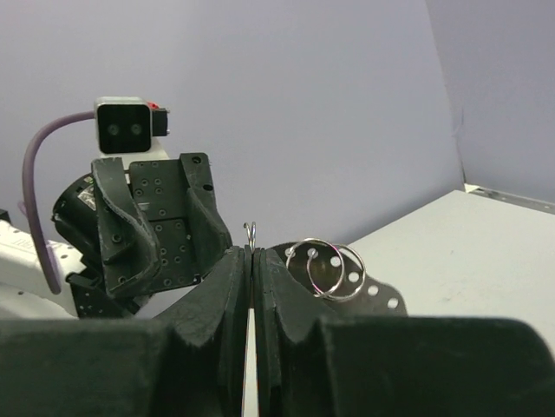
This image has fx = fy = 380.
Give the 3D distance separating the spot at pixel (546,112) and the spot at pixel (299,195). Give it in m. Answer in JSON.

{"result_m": 0.470}

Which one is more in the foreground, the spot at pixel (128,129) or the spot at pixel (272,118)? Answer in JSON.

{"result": "spot at pixel (128,129)"}

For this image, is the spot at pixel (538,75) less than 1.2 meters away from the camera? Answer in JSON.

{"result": true}

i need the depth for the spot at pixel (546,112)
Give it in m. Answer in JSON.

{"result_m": 0.680}

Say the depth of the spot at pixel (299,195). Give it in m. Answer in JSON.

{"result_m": 0.810}

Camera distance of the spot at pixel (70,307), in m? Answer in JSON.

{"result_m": 0.382}

